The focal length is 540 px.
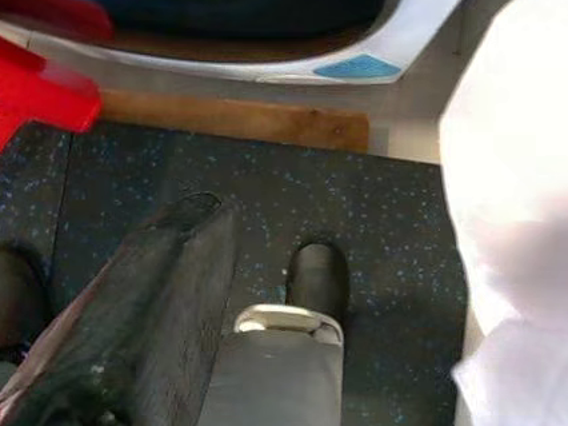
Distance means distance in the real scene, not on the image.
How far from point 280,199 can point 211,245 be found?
0.552 m

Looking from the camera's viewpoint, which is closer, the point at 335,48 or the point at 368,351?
the point at 335,48

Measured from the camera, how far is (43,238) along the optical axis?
65.1cm

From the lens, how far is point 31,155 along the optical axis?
65.2 centimetres

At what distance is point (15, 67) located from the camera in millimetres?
515

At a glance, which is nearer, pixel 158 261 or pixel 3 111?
pixel 158 261

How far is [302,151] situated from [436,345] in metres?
0.278

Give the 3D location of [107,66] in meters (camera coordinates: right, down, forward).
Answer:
(-0.232, -0.195, 0.715)

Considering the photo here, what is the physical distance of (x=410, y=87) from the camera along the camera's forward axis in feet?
2.594

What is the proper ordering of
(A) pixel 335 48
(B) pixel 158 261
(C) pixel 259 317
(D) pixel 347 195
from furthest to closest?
(D) pixel 347 195 > (A) pixel 335 48 > (C) pixel 259 317 > (B) pixel 158 261

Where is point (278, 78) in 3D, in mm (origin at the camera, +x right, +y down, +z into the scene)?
(-6, -169, 660)

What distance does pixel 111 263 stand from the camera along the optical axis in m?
0.074

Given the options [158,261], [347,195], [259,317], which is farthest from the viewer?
[347,195]

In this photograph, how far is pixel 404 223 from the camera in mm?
626

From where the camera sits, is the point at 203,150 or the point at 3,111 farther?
the point at 203,150

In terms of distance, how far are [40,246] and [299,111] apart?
0.351m

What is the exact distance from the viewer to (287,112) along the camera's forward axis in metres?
0.694

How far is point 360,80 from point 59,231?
41.0 centimetres

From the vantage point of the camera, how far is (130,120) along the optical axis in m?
0.697

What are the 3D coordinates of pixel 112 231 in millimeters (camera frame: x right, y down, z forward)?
(-198, 20, 644)

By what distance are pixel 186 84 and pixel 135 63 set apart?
6.8 centimetres

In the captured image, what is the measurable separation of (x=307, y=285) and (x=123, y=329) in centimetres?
55.0

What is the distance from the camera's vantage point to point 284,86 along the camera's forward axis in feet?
2.386
